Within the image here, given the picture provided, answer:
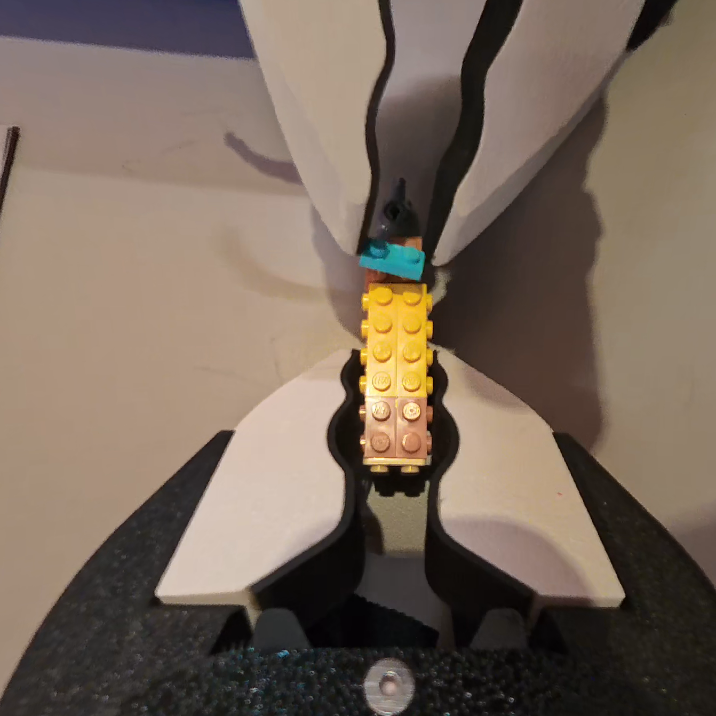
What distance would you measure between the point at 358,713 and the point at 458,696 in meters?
0.011

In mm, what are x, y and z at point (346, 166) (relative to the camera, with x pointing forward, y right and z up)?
(91, -1, 38)

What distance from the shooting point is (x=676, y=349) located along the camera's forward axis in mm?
139

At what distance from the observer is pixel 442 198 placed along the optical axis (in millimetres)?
101

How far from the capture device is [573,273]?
151 millimetres

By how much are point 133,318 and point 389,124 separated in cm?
12.2

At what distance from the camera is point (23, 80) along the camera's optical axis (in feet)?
0.657

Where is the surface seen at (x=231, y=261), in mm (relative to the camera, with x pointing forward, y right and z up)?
(166, -45, 35)

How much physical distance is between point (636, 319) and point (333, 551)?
0.135 meters

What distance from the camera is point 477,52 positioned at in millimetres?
86

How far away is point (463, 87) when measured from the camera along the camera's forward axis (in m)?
0.093

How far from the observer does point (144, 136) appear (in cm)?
18.6

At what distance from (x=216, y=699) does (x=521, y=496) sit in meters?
0.054

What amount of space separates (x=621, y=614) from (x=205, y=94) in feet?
0.717

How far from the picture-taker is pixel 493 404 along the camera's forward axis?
9.9cm

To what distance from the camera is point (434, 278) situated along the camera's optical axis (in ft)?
0.512

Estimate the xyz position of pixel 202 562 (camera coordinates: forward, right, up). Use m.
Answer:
(0.066, -0.023, -0.032)
